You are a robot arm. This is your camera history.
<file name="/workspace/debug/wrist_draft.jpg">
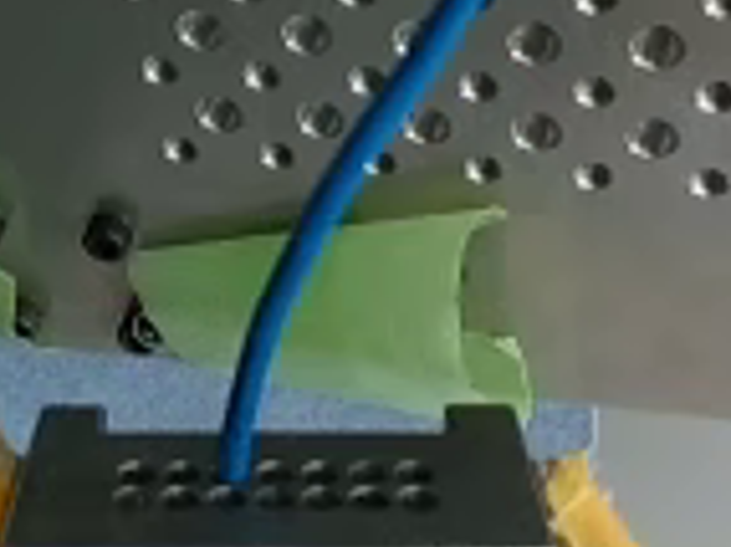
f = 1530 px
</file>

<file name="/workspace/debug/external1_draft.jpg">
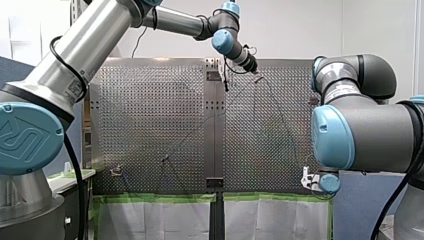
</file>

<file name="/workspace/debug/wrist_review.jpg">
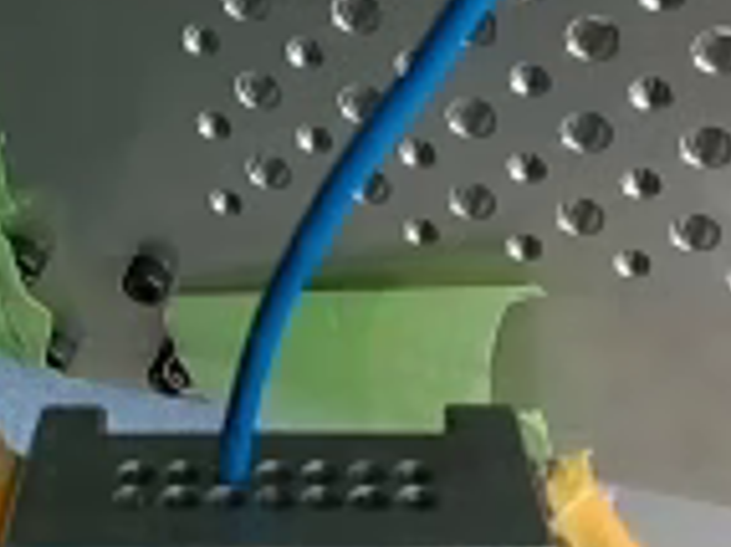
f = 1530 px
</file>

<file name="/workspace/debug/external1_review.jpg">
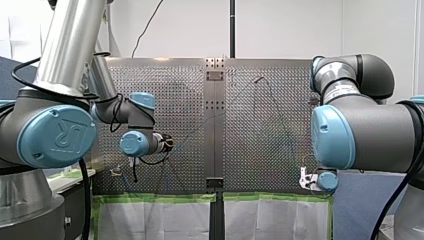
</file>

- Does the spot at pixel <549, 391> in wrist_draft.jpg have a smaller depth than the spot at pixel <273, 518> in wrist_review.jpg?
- no
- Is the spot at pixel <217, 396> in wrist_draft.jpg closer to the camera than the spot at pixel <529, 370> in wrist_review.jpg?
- no
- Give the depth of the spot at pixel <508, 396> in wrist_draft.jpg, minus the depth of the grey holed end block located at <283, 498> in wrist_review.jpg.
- 217 mm
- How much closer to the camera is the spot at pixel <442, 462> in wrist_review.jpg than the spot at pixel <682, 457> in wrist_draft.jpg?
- 244 mm
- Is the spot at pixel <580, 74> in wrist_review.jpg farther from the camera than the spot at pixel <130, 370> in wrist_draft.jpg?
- no
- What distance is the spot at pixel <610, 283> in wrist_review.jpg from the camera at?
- 299 mm
